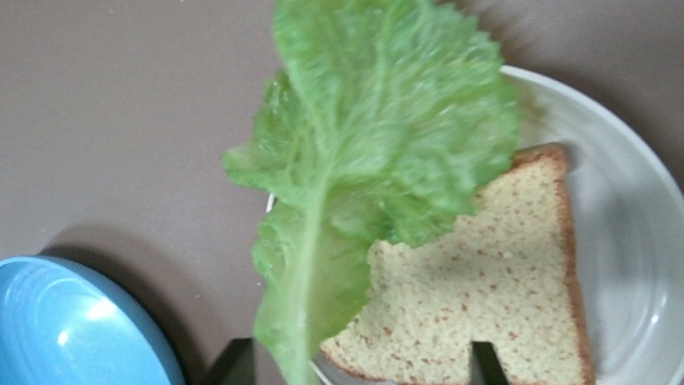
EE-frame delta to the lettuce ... 1 centimetre right, then 8 centimetres up, then 4 centimetres forward.
